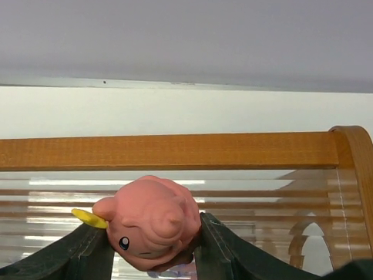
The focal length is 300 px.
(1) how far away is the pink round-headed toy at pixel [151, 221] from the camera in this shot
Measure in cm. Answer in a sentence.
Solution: The pink round-headed toy at pixel [151, 221] has a depth from the camera of 10 cm.
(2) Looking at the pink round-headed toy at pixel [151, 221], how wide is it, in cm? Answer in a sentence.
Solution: The pink round-headed toy at pixel [151, 221] is roughly 3 cm across.
